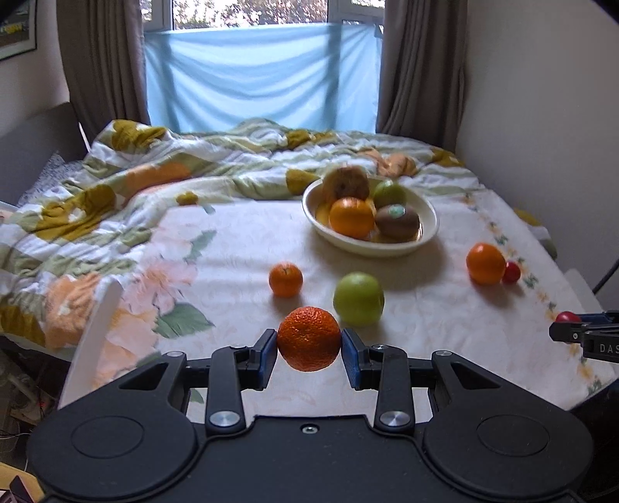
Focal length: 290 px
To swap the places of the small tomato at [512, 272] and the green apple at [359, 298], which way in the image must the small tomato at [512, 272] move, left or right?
left
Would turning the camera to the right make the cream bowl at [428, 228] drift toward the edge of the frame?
no
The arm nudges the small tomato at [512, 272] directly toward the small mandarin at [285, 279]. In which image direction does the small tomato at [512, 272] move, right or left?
left
